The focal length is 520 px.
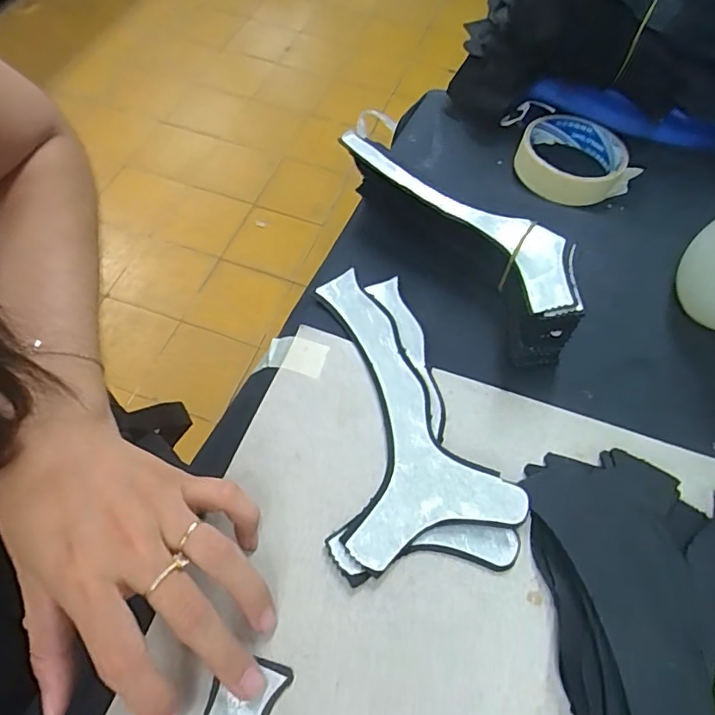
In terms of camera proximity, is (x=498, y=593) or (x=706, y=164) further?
(x=706, y=164)

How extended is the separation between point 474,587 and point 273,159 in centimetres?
139.7

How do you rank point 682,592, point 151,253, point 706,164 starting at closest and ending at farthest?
point 682,592
point 706,164
point 151,253

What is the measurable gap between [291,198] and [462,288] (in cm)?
113.2

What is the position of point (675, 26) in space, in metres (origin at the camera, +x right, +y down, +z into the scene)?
(0.241, -0.250, 0.394)

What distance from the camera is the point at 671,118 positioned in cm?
43.2

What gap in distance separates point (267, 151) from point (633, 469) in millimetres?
1395

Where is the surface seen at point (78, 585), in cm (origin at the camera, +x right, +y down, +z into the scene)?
(-11.5, 9.4, 21.4)

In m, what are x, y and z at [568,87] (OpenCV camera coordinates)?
(0.178, -0.227, 0.438)

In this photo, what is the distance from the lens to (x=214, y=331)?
3.974 feet

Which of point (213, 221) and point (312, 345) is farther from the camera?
point (213, 221)

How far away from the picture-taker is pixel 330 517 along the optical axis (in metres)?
0.28

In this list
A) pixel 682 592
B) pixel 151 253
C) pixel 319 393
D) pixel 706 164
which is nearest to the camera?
pixel 682 592

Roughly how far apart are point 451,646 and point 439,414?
12.0 centimetres

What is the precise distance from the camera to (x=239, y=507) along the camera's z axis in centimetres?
25.5

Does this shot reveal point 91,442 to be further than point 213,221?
No

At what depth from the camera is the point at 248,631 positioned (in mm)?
252

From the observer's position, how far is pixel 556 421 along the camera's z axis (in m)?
0.31

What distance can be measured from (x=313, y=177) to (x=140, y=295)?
0.56 meters

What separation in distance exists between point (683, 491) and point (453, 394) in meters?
0.13

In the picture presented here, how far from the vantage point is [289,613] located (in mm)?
256

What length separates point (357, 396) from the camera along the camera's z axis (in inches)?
12.34

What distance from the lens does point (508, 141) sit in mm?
449
